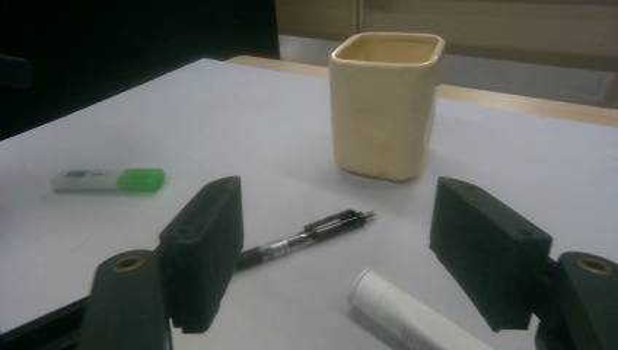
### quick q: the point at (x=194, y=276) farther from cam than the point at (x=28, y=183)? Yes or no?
no

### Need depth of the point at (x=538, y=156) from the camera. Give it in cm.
30.5 centimetres

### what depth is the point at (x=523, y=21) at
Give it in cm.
129.1 centimetres

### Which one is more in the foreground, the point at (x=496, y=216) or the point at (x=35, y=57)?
the point at (x=496, y=216)

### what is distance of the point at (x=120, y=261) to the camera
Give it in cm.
6.5 centimetres

